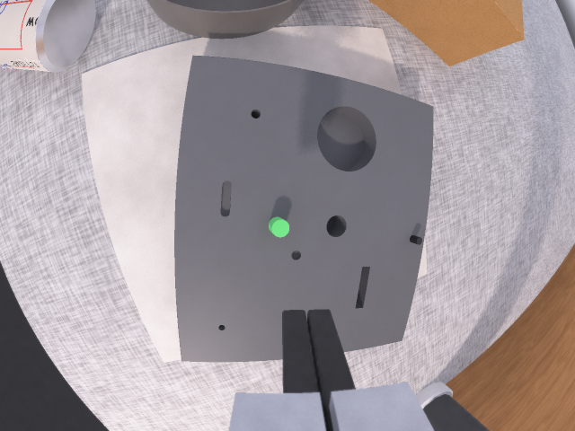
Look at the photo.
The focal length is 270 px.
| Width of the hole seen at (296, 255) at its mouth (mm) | 7 |
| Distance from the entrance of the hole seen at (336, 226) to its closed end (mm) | 19 |
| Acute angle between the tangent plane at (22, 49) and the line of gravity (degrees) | 36 |
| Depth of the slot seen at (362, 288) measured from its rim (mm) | 11 |
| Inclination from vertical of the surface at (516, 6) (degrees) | 90 |
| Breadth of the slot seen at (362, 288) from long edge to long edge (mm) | 7 |
